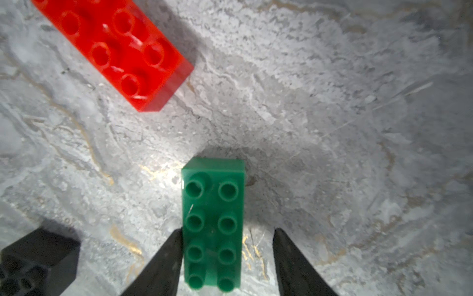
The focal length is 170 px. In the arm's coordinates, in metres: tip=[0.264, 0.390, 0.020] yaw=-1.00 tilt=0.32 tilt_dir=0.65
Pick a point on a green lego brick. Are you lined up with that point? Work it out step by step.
Green lego brick: pixel (212, 223)
Spot straight below the gripper: (230, 239)
Offset right in the image ≈ -0.009 m
Offset up in the image ≈ 0.016 m
Image right, in the arm's axes = (cos(yaw), sin(yaw)) = (cos(-1.00), sin(-1.00)) = (0.540, -0.841)
Image up, in the arm's axes = (-sin(yaw), cos(yaw)) = (0.841, 0.540)
Move = offset right × image right + offset up × image up = -0.009 × (0.540, -0.841) + 0.016 × (0.841, 0.540) = (0.009, 0.016) m
New position = tip + move = (0.264, 0.390) + (0.009, 0.016) = (0.273, 0.406) m
Length of the move = √(0.009² + 0.016²) = 0.018 m
Lined up (within 0.02 m)? 0.018 < 0.02, so yes
